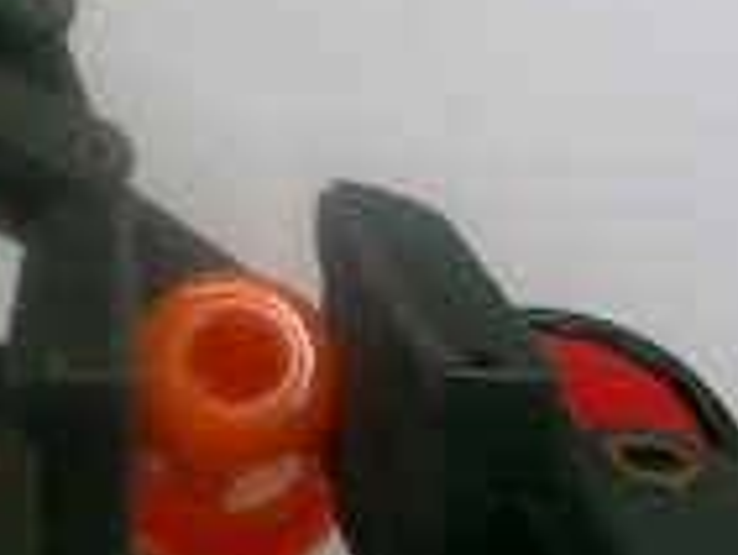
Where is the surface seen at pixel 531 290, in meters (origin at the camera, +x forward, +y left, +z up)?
(0.268, -0.035, -0.003)

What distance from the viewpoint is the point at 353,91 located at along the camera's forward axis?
12.76 inches

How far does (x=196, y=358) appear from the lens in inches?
3.64

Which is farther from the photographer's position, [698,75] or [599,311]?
[698,75]

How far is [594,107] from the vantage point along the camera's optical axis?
1.044 ft

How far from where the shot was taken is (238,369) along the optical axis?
0.094m

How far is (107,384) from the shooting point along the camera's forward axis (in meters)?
0.070

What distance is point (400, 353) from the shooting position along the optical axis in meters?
0.079

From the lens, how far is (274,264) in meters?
0.273

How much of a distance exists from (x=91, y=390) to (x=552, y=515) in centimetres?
2.9

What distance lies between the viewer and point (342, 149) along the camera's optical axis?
30.7 centimetres

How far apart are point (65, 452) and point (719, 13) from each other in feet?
1.044

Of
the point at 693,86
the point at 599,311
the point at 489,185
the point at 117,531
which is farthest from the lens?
the point at 693,86

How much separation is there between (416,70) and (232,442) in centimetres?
25.0

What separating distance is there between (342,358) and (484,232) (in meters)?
0.192

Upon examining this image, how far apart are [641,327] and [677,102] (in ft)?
0.283

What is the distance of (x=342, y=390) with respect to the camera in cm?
9.3

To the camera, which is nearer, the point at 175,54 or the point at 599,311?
the point at 599,311

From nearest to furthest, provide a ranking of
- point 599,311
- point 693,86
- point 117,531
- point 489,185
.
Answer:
1. point 117,531
2. point 599,311
3. point 489,185
4. point 693,86

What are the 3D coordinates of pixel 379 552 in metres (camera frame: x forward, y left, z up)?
(0.084, 0.000, -0.019)

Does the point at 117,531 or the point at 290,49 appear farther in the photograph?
the point at 290,49

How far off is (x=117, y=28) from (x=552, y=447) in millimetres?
301

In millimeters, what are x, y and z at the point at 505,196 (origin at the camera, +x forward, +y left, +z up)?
(292, -32, 20)
